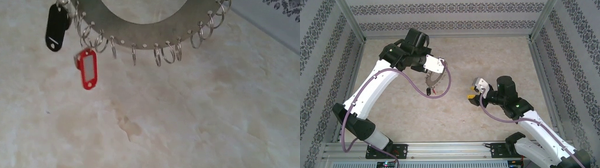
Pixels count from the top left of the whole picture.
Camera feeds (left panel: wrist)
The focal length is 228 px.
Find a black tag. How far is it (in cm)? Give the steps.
Location: (56, 27)
Edges: (55, 51), (61, 7)
Size in the image = √((61 − 55)² + (51 − 7)²) = 44 px
Actual size ≈ 4.6 cm
Distance from the camera = focal length × actual size ÷ size in the image = 228 × 4.6 ÷ 44 = 23.8 cm
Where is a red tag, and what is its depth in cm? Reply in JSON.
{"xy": [88, 69], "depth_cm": 24.8}
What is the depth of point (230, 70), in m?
0.442
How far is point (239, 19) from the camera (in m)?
0.568
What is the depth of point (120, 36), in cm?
21.9
